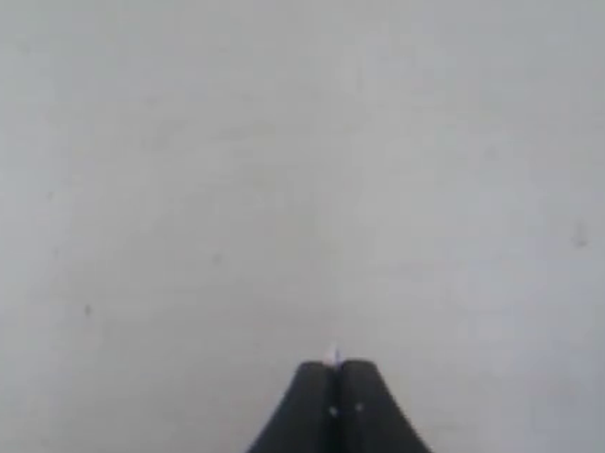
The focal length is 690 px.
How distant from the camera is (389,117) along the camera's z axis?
21.6 cm

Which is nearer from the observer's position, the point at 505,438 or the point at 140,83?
the point at 505,438

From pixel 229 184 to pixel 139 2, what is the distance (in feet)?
0.21

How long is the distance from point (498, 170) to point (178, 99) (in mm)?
103

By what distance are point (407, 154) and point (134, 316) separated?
0.10 metres

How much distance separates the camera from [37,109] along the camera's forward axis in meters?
0.23

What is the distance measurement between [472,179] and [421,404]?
7.0 centimetres

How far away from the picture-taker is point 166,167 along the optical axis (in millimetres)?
224

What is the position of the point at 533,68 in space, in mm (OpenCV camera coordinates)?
(71, -49, 211)

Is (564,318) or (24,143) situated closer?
(564,318)

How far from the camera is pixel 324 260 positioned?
0.22 m

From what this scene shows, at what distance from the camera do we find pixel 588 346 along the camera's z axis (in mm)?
204

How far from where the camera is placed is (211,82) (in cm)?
22.3

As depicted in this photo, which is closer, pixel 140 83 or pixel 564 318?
pixel 564 318

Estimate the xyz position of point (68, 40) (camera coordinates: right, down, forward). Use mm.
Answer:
(-75, -60, 230)

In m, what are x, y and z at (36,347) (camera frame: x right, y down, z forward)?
(-0.083, 0.038, 0.225)

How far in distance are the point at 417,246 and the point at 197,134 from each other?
7.8cm

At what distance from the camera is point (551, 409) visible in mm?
204

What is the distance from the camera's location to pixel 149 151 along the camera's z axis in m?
0.23

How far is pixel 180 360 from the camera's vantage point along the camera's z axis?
0.718 ft

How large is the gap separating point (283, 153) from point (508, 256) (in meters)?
0.08
